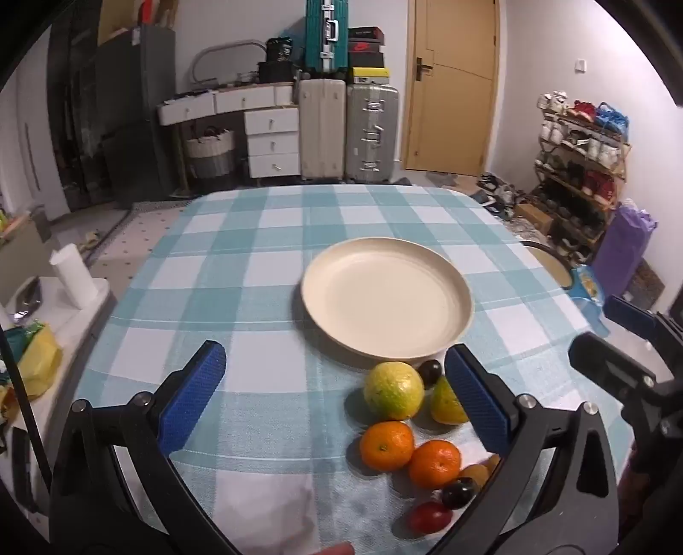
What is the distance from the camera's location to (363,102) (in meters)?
1.401

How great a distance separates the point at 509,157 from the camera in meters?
1.886

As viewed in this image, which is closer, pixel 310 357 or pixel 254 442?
pixel 254 442

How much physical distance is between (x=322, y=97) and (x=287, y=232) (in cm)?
136.7

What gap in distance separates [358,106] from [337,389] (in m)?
1.648

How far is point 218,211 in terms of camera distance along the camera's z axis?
48.9 cm

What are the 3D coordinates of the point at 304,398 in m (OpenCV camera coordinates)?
(-0.026, 0.114, 0.208)

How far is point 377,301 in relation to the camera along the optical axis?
30.0 cm

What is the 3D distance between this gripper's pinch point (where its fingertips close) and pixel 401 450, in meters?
0.102

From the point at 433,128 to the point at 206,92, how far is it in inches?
73.24

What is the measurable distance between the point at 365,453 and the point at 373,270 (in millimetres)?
229

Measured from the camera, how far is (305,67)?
51.49 inches

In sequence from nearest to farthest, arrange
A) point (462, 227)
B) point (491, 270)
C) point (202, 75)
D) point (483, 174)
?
point (491, 270)
point (462, 227)
point (202, 75)
point (483, 174)

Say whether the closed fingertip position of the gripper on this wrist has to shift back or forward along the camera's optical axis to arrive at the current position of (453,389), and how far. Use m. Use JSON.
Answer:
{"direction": "back", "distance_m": 0.035}

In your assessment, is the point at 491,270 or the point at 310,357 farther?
the point at 491,270

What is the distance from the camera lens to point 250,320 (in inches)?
10.85

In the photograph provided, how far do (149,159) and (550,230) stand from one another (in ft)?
8.994

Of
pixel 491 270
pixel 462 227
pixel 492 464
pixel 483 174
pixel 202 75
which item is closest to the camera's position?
pixel 492 464

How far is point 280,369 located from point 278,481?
0.352ft

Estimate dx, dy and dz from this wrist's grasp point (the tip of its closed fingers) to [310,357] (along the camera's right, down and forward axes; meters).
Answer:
(-0.023, 0.052, 0.113)

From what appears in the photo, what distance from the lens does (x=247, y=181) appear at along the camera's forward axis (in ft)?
5.693

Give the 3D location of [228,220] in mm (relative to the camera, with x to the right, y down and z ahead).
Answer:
(-198, -87, 457)

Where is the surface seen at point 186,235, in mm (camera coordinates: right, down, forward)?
(-266, -58, 417)

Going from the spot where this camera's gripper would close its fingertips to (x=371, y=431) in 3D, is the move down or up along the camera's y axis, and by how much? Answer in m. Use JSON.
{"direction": "down", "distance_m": 0.083}

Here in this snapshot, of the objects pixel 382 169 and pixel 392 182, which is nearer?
pixel 382 169

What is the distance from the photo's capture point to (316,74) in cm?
133.6

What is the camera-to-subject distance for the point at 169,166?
1.581m
